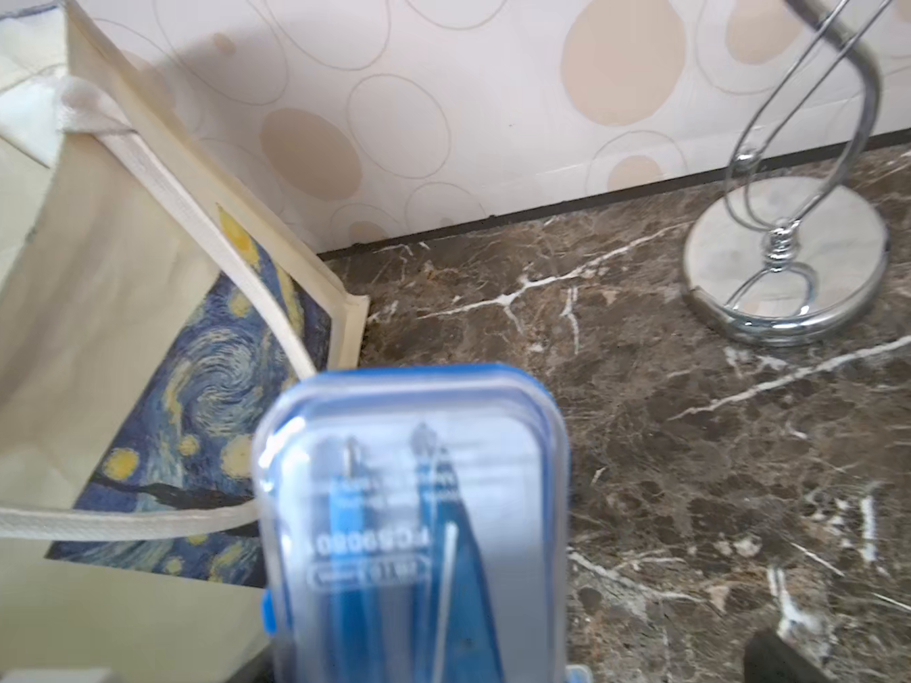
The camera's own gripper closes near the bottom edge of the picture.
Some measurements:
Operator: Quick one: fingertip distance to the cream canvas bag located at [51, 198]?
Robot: 0.262 m.
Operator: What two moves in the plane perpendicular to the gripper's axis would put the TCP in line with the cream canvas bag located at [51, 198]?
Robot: Left 0.204 m / up 0.074 m.
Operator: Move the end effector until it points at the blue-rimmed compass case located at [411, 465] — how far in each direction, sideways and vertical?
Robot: Left 0.017 m / up 0.049 m.
